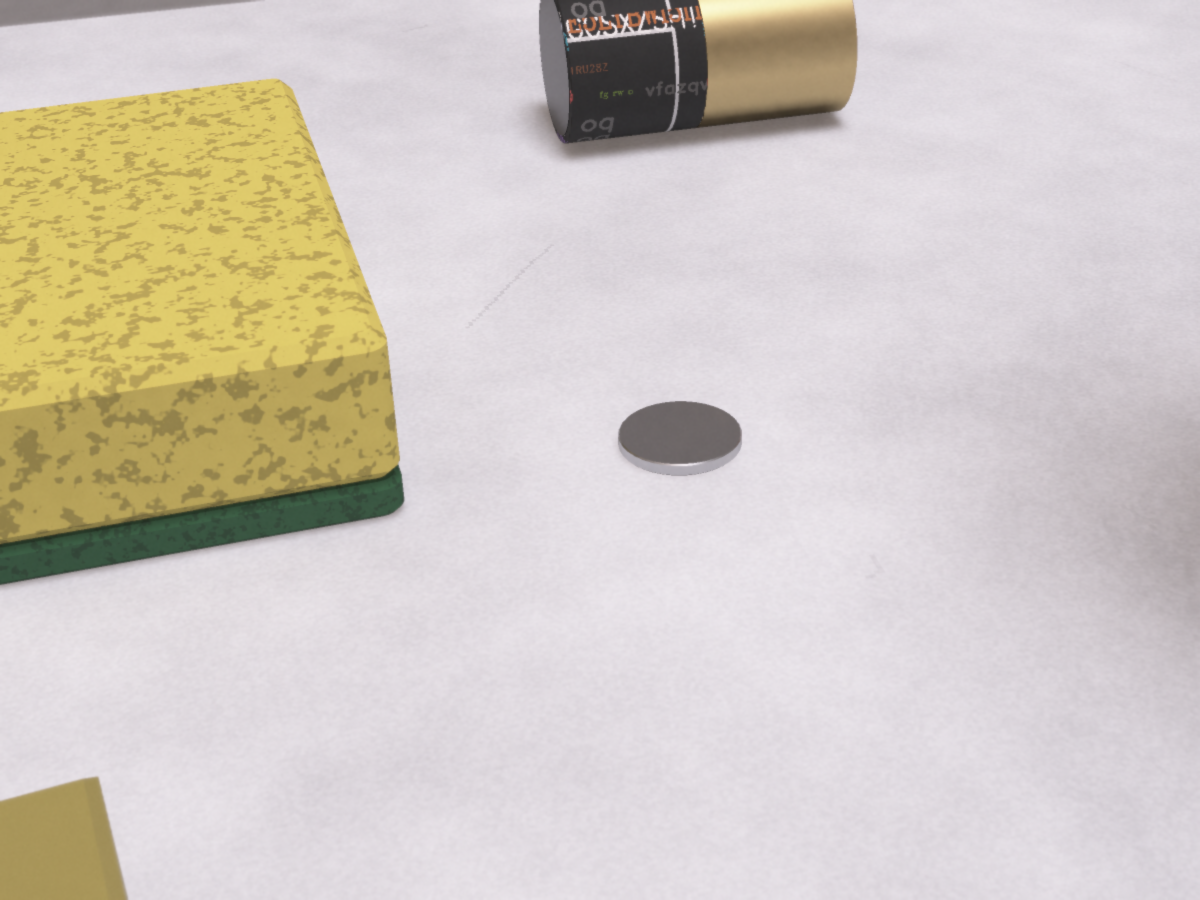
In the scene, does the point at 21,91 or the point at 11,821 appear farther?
the point at 21,91

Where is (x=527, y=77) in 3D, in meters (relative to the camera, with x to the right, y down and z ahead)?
(-0.017, -0.086, 0.410)

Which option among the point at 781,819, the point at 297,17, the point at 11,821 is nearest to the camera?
the point at 11,821

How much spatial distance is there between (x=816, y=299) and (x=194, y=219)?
0.107 meters

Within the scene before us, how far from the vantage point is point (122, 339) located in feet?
0.795

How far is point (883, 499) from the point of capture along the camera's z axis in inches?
10.06

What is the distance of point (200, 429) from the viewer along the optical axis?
0.787 feet

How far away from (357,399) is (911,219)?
0.447 ft

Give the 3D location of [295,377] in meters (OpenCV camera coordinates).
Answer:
(-0.041, -0.010, 0.240)

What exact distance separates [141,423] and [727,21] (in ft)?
0.561

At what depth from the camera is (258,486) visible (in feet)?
0.809

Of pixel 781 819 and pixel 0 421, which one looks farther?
pixel 0 421

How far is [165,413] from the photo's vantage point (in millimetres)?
237

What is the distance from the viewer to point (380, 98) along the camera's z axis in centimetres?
40.1

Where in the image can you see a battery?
(692,63)

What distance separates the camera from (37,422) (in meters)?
0.233

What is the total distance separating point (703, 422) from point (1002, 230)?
9.2 centimetres

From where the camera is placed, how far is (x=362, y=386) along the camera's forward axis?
0.243m
